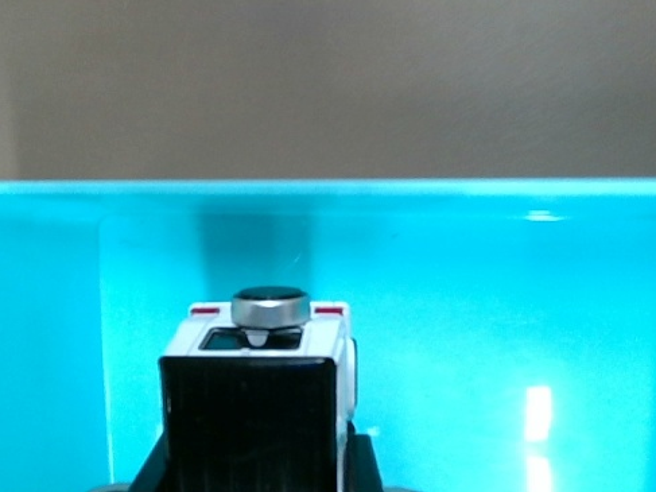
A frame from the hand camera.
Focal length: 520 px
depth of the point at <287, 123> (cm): 25.9
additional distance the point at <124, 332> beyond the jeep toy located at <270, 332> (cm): 15.0
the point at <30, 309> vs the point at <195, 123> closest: point at <30, 309>
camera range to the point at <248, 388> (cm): 11.4
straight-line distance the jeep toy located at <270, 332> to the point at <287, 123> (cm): 15.5
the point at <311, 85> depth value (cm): 25.6
